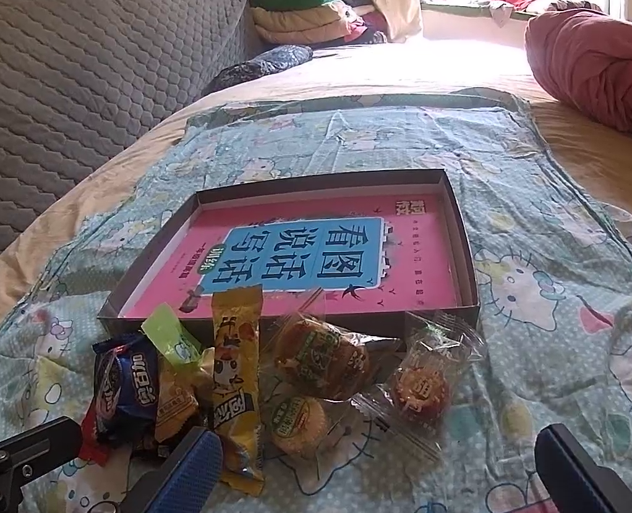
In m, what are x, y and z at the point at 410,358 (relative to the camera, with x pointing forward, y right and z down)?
(0.194, 0.050, 0.055)

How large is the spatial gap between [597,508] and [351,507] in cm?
14.0

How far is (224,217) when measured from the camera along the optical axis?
0.45 m

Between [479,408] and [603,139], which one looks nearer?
[479,408]

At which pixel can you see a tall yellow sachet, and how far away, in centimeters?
(237, 374), 19.5 centimeters

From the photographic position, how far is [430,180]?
403 millimetres

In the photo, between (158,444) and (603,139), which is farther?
(603,139)

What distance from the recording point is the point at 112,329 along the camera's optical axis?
287 mm

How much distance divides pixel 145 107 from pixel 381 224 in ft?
3.02

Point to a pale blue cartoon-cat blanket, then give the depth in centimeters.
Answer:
[540, 332], 22.7 centimeters

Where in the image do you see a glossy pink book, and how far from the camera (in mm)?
[323, 252], 348 mm

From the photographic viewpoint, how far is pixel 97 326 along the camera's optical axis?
0.33 meters

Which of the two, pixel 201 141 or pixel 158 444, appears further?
pixel 201 141

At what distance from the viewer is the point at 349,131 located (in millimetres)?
614

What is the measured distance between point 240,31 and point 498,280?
172.6cm

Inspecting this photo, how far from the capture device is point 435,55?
1218 mm

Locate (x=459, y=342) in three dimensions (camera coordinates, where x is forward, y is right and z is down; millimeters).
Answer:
(199, 80, 47)

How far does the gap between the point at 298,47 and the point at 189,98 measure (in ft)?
1.75

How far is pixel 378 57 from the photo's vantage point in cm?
127.1

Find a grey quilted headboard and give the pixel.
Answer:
(45,84)

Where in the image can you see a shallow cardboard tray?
(457, 235)

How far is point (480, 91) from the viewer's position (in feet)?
2.27
